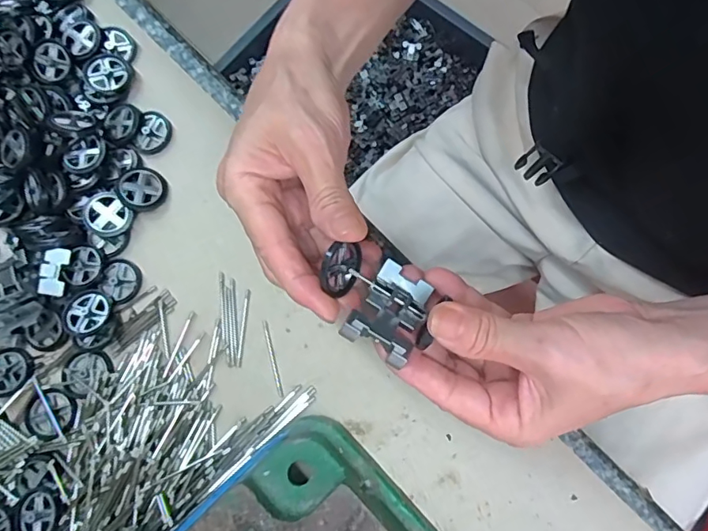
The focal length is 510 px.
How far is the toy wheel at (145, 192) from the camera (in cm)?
30.9
